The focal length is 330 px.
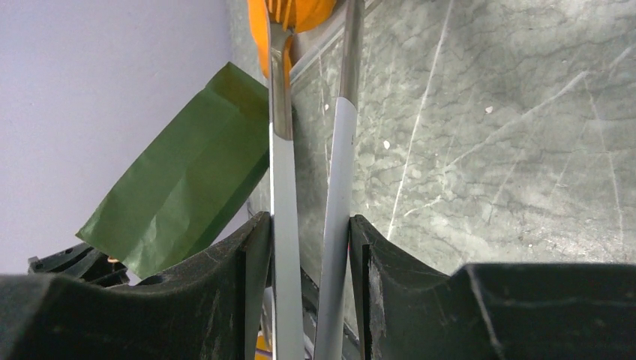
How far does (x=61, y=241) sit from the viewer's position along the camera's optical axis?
722 mm

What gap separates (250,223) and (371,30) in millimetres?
197

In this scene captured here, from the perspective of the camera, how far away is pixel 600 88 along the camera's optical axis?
0.126 m

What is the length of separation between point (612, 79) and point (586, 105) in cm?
1.2

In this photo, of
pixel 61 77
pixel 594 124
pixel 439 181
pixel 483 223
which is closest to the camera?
pixel 594 124

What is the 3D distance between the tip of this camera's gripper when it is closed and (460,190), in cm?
10.3

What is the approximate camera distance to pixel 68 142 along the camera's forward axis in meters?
0.697

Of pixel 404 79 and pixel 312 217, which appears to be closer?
pixel 404 79

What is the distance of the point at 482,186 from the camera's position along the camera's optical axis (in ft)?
0.604

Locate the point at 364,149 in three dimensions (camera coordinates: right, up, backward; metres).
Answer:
(0.036, 0.026, -0.295)

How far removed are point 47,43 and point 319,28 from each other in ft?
2.142

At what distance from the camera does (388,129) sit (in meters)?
0.257

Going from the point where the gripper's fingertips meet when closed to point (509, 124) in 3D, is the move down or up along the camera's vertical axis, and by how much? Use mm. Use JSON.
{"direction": "up", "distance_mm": 46}

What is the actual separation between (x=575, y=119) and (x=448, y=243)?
0.107 meters

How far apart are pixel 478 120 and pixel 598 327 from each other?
0.549 ft

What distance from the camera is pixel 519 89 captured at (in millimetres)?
156

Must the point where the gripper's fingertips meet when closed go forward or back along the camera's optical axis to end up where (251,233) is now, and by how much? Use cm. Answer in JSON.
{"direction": "back", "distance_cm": 3.6}

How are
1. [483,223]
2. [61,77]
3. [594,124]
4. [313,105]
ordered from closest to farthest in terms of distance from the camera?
1. [594,124]
2. [483,223]
3. [313,105]
4. [61,77]

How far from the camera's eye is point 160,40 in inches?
29.04

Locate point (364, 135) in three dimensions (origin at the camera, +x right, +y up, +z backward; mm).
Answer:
(36, 38, -290)

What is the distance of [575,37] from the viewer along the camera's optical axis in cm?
13.1

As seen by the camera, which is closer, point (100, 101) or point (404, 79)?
point (404, 79)

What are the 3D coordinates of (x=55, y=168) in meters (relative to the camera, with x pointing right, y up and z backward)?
(-0.581, 0.022, -0.696)

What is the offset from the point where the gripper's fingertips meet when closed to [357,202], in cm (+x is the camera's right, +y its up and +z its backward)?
(3.9, -0.5, -17.4)

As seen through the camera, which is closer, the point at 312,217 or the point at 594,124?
the point at 594,124

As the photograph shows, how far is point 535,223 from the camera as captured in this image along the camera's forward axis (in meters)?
0.159

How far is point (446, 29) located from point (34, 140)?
83.2cm
